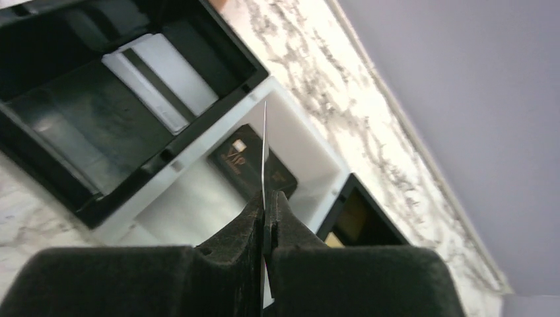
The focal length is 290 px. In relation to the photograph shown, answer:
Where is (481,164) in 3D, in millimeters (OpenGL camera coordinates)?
(357, -8, -507)

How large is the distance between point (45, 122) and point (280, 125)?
19.1 centimetres

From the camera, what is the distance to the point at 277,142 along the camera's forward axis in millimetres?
295

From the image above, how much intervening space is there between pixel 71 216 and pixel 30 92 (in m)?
0.10

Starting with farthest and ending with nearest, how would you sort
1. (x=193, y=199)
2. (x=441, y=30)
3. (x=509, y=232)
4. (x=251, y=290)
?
(x=509, y=232) > (x=441, y=30) > (x=193, y=199) > (x=251, y=290)

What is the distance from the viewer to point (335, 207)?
0.26 meters

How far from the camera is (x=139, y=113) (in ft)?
0.84

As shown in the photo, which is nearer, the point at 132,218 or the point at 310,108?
the point at 132,218

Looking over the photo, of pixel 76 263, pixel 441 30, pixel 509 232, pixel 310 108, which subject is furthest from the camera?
pixel 509 232

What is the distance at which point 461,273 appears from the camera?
1.627 ft

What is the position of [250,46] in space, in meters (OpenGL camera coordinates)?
(-0.040, 0.143, -0.360)

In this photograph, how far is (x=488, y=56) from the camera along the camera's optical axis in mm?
421

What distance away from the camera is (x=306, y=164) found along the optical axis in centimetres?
29.4

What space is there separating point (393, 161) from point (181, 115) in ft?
1.13

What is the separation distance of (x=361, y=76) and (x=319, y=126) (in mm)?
158

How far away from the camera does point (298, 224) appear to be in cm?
9.6

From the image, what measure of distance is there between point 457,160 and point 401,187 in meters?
0.16

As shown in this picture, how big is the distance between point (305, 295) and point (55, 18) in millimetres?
226

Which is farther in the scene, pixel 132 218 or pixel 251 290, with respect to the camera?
pixel 132 218

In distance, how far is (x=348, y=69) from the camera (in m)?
0.47

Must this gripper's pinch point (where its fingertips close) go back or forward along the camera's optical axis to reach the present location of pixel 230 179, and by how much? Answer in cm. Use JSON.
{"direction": "forward", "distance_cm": 13.1}

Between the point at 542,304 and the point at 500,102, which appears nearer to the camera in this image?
the point at 500,102

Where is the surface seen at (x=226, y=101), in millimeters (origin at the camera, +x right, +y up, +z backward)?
(-43, 46, -224)

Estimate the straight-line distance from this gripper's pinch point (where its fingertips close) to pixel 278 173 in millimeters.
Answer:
159

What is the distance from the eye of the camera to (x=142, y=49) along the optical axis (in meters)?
0.27

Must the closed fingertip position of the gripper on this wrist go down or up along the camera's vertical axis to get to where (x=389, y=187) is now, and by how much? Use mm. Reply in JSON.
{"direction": "down", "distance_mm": 24}

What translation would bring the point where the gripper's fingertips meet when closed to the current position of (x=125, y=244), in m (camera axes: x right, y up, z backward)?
(-0.099, -0.038, -0.042)
